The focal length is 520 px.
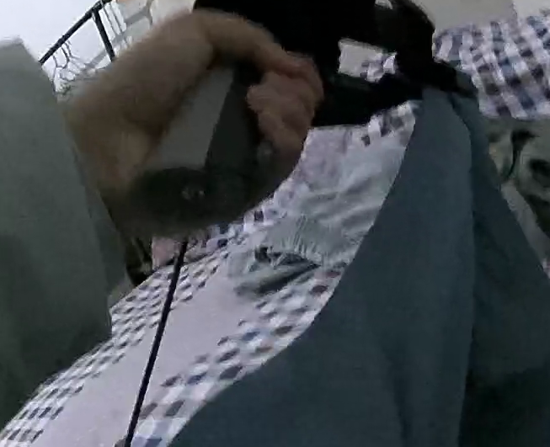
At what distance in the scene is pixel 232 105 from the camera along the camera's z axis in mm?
197

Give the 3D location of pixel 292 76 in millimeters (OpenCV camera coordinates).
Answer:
(5, -66, 227)

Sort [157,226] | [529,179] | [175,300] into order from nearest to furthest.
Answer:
[157,226] → [529,179] → [175,300]

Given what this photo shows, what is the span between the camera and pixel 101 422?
538 millimetres

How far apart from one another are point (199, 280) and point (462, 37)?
77.9 centimetres

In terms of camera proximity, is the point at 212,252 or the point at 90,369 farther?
the point at 212,252

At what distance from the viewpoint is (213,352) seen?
1.923 ft

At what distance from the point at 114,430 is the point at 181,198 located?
402 mm

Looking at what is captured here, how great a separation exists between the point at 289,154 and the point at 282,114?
0.02 metres

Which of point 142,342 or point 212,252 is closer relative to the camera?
point 142,342

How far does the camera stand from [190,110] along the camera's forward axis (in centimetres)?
19.3

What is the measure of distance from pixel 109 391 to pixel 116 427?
0.485 feet

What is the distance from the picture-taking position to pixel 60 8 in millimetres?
1939

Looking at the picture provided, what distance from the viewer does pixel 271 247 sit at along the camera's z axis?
0.76 metres

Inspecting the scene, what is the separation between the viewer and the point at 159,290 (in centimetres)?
109.0

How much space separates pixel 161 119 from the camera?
197mm

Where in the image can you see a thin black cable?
[138, 407]

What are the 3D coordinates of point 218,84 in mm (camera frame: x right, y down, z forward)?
(-24, -57, 205)
